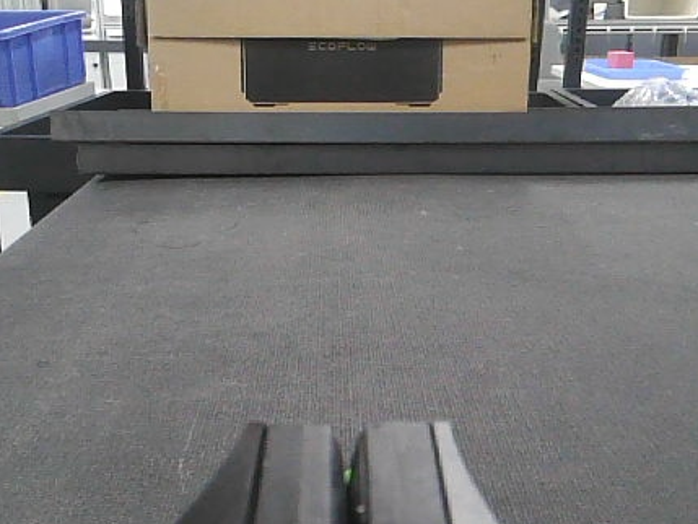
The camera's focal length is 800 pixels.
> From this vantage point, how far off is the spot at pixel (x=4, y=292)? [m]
0.633 meters
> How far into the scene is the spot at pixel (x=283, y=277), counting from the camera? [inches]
25.7 inches
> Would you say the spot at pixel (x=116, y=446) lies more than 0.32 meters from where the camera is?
Yes
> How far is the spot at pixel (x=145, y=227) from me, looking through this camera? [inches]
30.9 inches
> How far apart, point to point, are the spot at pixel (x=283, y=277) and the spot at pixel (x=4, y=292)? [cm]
22.1 centimeters
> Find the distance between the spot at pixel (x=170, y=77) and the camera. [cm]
94.8 centimeters
